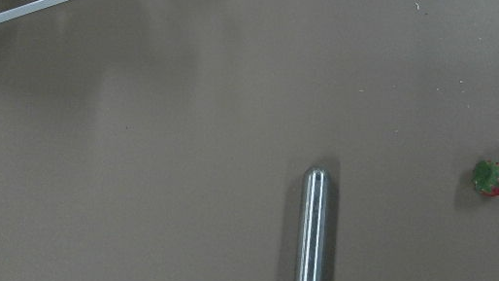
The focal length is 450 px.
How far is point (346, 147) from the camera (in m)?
0.41
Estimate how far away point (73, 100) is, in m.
0.40
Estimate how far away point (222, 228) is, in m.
0.38
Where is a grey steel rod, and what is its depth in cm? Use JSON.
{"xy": [312, 242], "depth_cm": 37.7}
